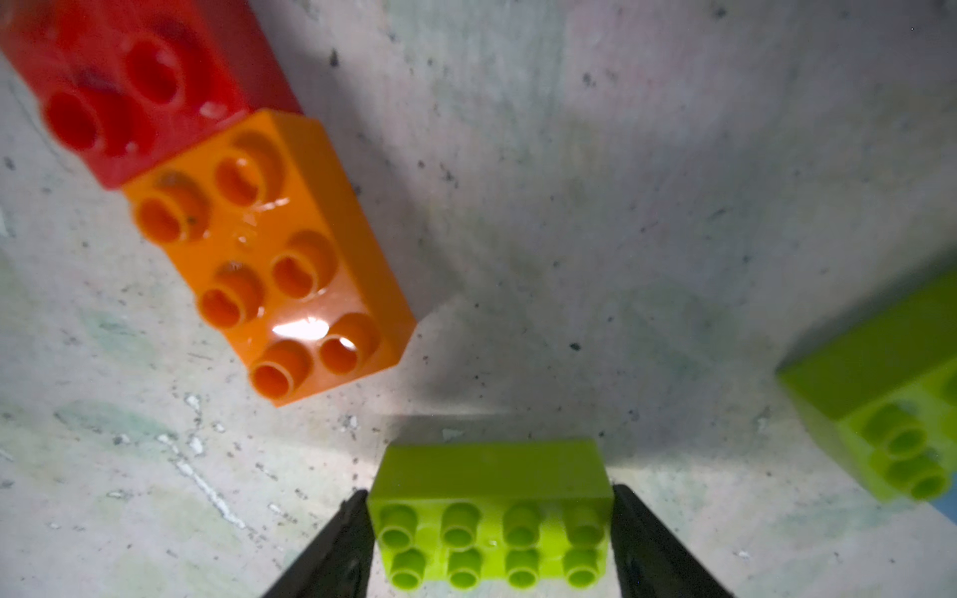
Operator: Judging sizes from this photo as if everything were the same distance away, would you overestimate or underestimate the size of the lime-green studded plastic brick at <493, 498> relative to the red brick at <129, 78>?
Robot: Underestimate
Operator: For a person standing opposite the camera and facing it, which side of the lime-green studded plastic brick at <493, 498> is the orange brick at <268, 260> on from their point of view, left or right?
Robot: Right
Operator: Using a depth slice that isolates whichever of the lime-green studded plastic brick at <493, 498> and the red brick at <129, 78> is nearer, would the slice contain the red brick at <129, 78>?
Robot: Yes
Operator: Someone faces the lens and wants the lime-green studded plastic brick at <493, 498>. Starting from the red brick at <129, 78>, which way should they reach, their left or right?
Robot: Left
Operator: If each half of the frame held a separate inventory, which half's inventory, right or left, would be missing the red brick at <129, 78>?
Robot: Right
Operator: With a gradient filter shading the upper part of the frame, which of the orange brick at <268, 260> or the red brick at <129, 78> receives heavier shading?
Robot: The red brick
